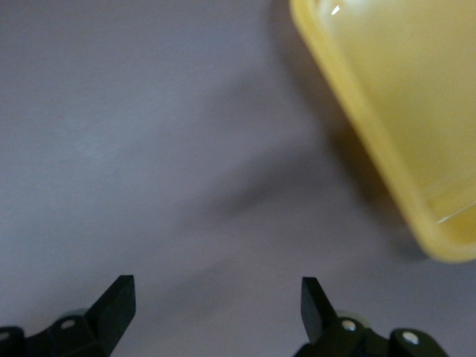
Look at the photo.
(1) If the end effector travels 10 centimetres straight along where it's pointed, does it stop short of the yellow tray at (x=372, y=148)? (yes/no)
Solution: No
(2) L/R offset to the yellow tray at (x=372, y=148) from the tips? (Unit: centimetres) Tell me briefly.
Solution: Roughly 10.6 centimetres right for the yellow tray at (x=372, y=148).
(3) To point directly at the yellow tray at (x=372, y=148), which way does the arm need to shift in the wrist camera view, upward or downward? Tell me briefly.
Solution: Up, as the camera sees it.
